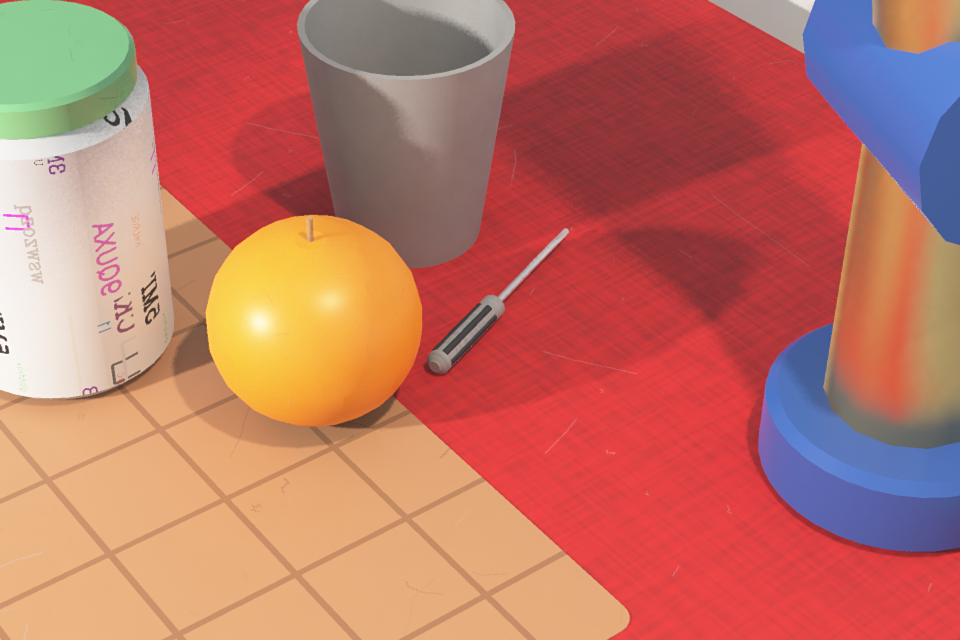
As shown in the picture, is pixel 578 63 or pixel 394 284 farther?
pixel 578 63

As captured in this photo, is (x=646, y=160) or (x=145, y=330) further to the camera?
(x=646, y=160)

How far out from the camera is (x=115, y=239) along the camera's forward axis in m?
0.731

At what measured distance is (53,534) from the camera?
0.711 m

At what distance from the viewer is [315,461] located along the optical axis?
0.744m

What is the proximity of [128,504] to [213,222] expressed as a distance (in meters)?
0.184

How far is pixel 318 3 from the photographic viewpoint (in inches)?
32.26

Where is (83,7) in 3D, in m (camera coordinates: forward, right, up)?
(0.740, -0.152, 0.120)

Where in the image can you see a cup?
[408, 126]

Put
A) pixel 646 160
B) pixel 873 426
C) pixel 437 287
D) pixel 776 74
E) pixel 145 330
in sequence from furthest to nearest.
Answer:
pixel 776 74 > pixel 646 160 > pixel 437 287 > pixel 145 330 > pixel 873 426

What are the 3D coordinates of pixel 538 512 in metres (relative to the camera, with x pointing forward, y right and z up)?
(0.724, 0.022, -0.072)

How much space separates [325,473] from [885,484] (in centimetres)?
21.0

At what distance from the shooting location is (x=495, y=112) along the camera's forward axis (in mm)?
812

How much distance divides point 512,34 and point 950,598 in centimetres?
28.8

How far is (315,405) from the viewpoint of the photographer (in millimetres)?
723

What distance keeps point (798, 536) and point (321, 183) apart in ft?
0.982

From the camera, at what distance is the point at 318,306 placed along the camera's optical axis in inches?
27.95

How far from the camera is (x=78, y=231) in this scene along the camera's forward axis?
71.8 cm
